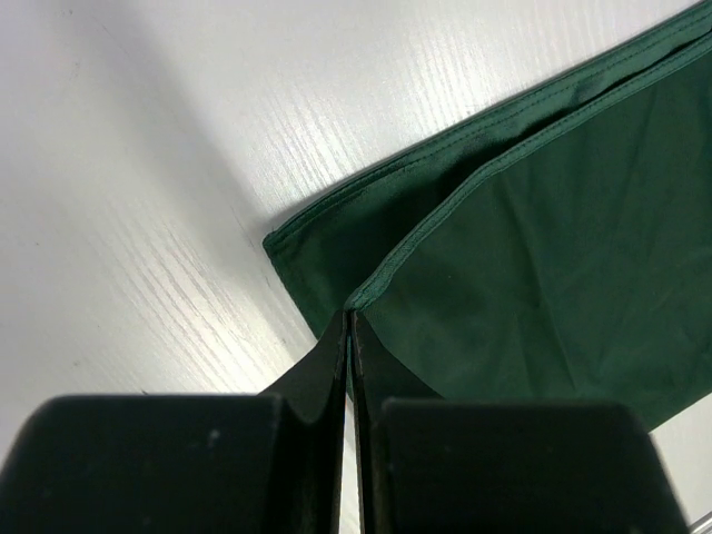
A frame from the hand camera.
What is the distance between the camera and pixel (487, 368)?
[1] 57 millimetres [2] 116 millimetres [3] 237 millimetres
3
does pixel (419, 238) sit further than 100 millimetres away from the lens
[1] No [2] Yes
2
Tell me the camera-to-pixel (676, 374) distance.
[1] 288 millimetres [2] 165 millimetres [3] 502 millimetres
1
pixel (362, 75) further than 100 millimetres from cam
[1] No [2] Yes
2
